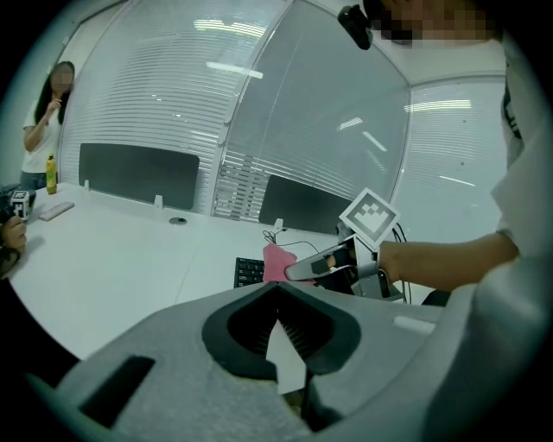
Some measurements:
the spot at pixel (x=254, y=103) depth (from camera) - 47 cm
the spot at pixel (x=330, y=207) depth (from camera) - 71 cm
the spot at pixel (x=188, y=196) depth (from camera) - 50 cm
the spot at pixel (x=293, y=259) depth (from camera) - 24 cm
